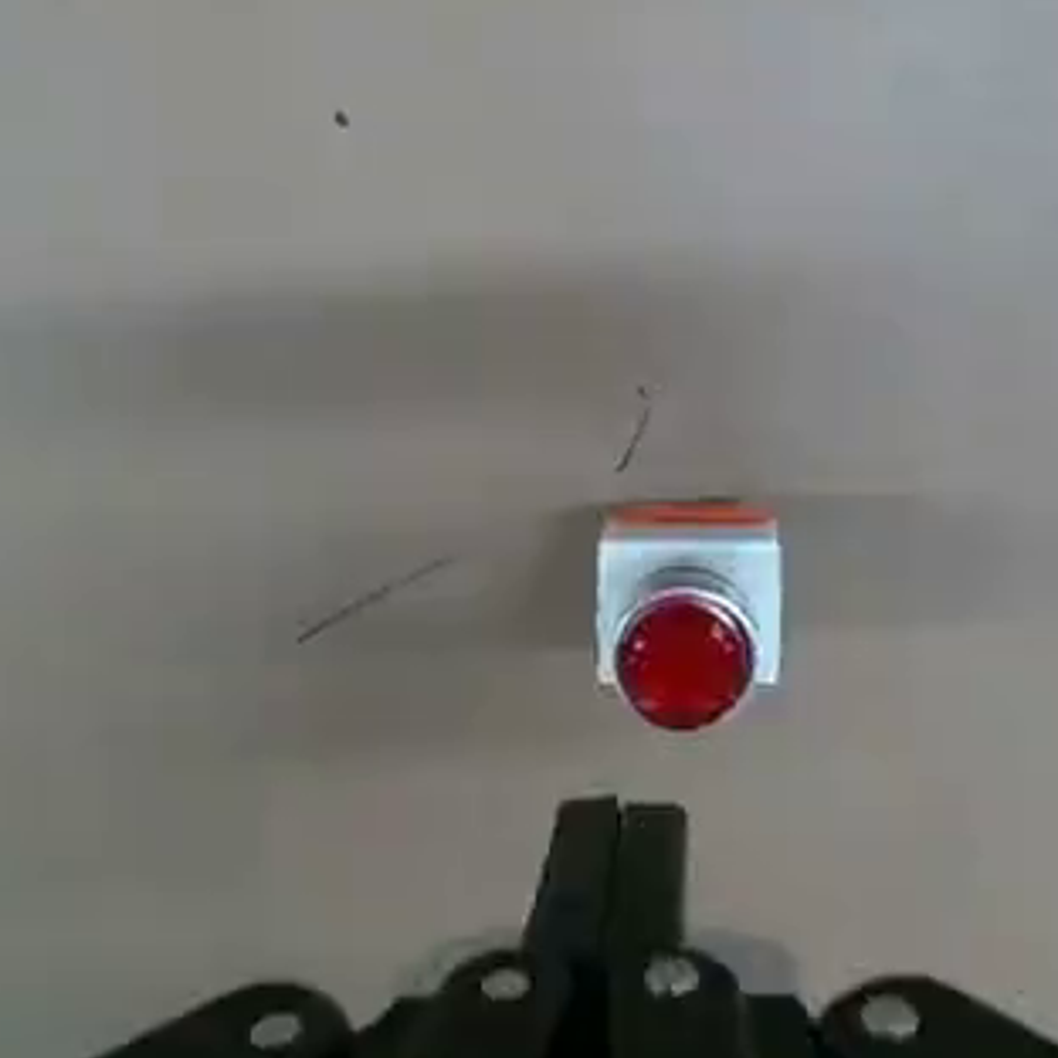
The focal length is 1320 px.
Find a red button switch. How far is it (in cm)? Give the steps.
Location: (690, 622)
Edge pixels: (634, 709), (735, 608)
Size in the image = √((735 − 634)² + (709 − 608)²) = 143 px
Real size ≈ 2.5 cm
Distance from the camera = focal length × real size ÷ size in the image = 1320 × 2.5 ÷ 143 = 23.1 cm
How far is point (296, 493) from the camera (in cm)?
31.1
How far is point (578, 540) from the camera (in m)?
0.311
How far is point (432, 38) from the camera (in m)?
0.296
